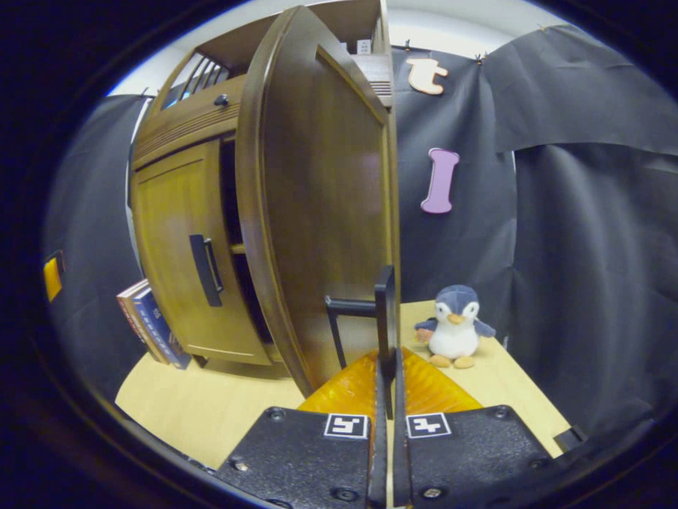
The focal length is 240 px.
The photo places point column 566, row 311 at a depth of 44.6 centimetres.
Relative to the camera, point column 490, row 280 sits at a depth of 92.1 centimetres.
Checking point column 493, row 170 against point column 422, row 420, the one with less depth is point column 422, row 420.
